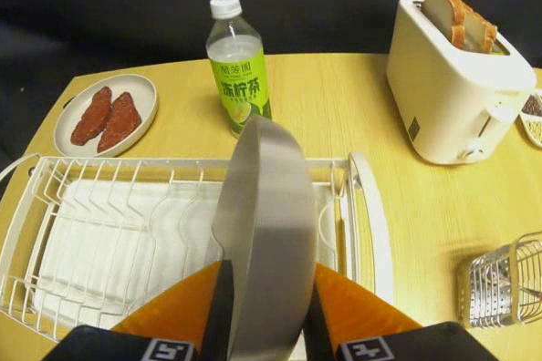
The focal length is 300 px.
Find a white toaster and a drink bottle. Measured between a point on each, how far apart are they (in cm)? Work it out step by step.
White toaster: at (453, 87), depth ≈ 25.0 cm
Drink bottle: at (237, 67), depth ≈ 29.3 cm
Difference in the image plane ≈ 21.5 cm
Depth difference = 29.3 - 25.0 = 4.3 cm
Total distance = sqrt(difference in the image plane^2 + depth difference^2) = sqrt(21.5^2 + 4.3^2) = 21.9 cm
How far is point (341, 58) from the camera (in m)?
0.496
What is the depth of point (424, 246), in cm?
27.4
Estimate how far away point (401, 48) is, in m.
0.360
